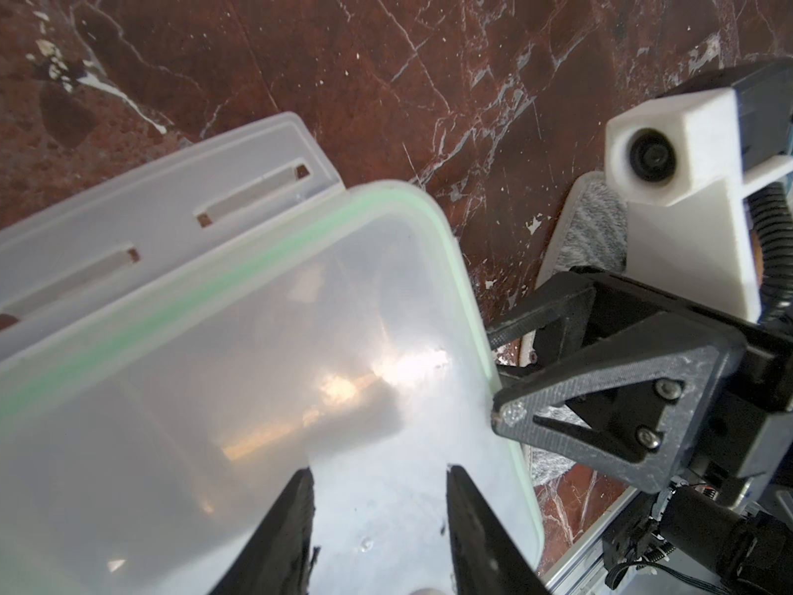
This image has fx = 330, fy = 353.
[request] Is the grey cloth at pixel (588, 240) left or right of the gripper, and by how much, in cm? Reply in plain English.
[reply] Laterally, the grey cloth at pixel (588, 240) lies away from the gripper tips by 15.0 cm right.
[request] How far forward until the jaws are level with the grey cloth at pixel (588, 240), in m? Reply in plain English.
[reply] Measured along the approach axis, the fingertips are short of the grey cloth at pixel (588, 240) by 0.166 m.
